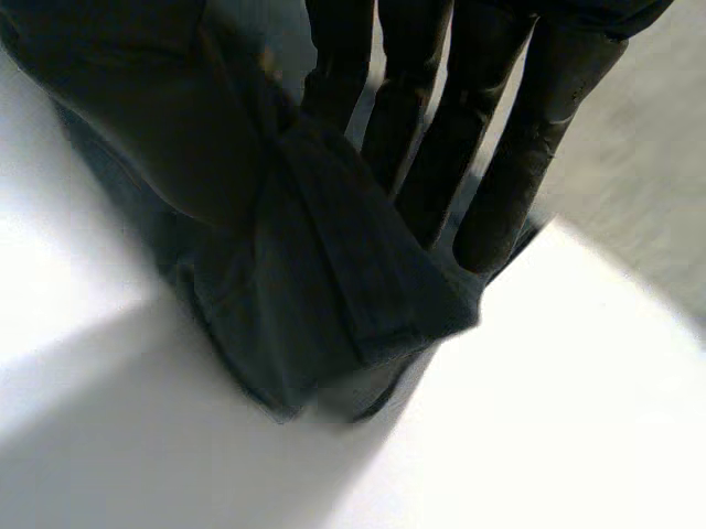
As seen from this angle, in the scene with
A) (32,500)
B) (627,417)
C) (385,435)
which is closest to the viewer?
(32,500)

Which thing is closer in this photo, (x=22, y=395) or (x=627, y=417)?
(x=22, y=395)

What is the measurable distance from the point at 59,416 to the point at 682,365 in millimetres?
650

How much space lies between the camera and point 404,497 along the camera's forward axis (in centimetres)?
29.4

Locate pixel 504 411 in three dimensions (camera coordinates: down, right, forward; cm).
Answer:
(13.1, 13.5, 37.5)

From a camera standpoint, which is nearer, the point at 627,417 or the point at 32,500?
the point at 32,500

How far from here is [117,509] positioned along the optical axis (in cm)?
22.3

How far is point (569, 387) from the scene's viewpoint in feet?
1.403

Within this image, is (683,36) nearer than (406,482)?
No

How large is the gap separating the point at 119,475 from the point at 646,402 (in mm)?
504

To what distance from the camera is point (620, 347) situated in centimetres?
50.3

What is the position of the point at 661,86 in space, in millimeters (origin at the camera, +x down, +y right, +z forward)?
(-218, 389, 536)

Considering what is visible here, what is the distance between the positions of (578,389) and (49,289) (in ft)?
1.514

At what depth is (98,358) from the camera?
25.9cm

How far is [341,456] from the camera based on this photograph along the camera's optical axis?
0.953 ft

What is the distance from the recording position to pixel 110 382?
254mm

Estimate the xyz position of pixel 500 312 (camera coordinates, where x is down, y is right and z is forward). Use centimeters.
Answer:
(5.3, 15.6, 44.8)

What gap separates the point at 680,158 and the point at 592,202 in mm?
110

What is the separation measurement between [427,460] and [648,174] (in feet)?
1.636

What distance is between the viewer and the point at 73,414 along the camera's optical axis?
0.237 meters

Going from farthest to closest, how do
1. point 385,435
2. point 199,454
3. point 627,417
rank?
point 627,417
point 385,435
point 199,454

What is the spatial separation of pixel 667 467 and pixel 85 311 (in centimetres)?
52.5

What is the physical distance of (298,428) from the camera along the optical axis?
289 millimetres
